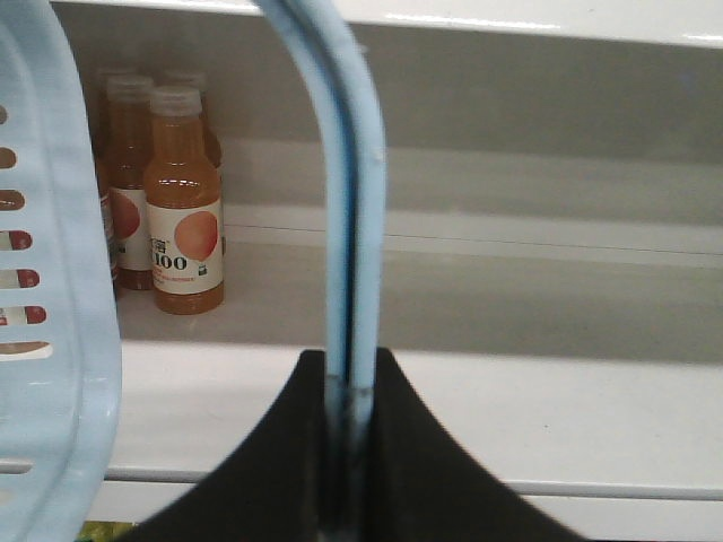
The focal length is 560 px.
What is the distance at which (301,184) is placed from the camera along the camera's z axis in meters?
0.610

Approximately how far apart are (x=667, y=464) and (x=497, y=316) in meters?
0.182

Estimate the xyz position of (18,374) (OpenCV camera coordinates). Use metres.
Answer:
(-0.128, 0.050, 0.219)

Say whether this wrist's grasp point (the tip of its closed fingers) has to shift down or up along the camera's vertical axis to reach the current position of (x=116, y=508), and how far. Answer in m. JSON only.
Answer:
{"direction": "down", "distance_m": 0.129}

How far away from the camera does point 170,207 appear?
45.0 cm

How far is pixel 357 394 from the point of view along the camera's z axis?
0.093 metres

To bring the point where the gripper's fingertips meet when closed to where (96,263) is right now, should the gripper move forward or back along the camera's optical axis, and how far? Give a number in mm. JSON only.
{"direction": "forward", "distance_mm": 91}

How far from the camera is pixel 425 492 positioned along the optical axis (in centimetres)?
6.6

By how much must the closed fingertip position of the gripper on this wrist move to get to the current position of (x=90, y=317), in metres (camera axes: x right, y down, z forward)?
(-0.098, -0.003, 0.094)

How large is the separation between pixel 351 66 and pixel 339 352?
48mm

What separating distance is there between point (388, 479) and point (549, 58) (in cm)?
57.1

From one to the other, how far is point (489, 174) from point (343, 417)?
0.567 metres

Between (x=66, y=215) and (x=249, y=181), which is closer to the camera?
(x=66, y=215)

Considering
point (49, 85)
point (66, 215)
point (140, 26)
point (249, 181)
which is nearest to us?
point (49, 85)

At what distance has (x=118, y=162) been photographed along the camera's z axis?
1.588ft

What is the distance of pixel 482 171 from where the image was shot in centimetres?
62.3

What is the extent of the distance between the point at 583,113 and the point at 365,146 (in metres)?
0.568

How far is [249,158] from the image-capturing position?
1.954 feet

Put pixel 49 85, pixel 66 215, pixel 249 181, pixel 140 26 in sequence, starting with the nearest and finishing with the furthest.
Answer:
pixel 49 85 → pixel 66 215 → pixel 140 26 → pixel 249 181

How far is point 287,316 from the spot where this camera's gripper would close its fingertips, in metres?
0.394

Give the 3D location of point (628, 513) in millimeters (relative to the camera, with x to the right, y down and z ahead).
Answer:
(177, 169, 356)

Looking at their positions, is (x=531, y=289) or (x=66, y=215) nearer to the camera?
(x=66, y=215)

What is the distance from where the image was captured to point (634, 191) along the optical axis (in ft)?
2.073

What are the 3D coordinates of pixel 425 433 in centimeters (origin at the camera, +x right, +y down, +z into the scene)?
(1.1, 2.7, 8.0)

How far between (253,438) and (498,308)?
0.478 meters

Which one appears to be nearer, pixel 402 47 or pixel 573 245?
pixel 402 47

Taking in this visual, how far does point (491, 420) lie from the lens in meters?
0.397
